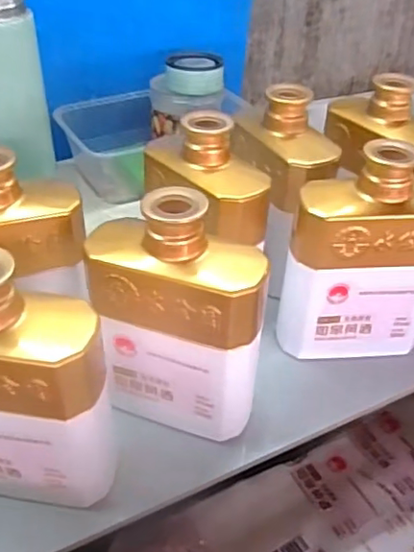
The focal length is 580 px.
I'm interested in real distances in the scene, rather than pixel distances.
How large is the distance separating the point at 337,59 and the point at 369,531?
0.634 m

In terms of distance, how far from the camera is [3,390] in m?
0.291

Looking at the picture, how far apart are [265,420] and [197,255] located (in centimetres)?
25.6

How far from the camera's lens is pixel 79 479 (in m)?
0.338

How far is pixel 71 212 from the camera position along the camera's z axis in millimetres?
388

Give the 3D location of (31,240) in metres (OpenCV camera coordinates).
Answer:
(-0.117, -0.022, 0.382)

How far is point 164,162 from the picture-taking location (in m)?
0.437

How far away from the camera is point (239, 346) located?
34.6 cm

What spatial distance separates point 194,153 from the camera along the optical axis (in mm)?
428

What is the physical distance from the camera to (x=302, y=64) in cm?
81.8

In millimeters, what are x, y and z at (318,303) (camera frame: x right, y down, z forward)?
(81, 22, 432)

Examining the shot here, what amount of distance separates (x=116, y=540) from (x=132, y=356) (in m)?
0.182

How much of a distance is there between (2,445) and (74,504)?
60 mm

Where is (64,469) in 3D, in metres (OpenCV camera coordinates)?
(-0.085, 0.116, 0.333)

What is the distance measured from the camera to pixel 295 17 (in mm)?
768

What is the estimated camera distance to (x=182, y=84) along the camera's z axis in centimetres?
64.6

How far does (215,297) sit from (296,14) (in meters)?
0.565
